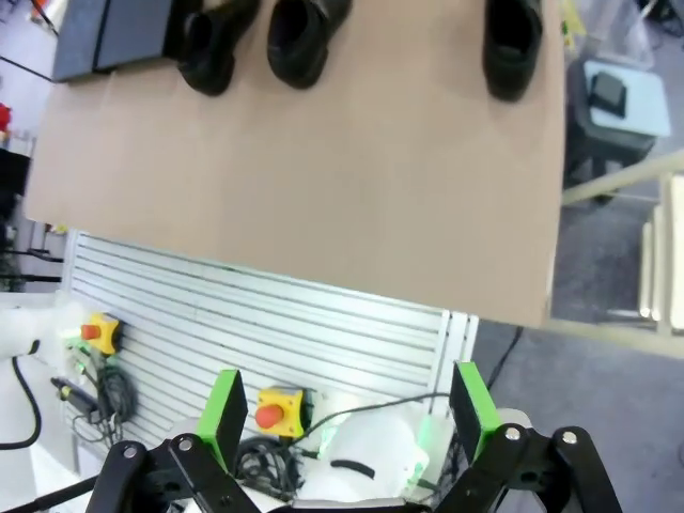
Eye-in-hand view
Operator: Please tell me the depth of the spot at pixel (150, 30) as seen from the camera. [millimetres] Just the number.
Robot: 581
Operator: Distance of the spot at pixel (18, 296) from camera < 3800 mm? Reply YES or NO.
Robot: YES
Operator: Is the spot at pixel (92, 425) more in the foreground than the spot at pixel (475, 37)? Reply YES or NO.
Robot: NO
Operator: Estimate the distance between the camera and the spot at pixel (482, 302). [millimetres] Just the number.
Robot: 474
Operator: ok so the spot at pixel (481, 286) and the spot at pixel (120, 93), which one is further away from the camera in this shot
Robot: spot at pixel (120, 93)
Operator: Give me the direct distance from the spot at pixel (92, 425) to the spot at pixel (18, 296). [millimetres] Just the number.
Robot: 1340
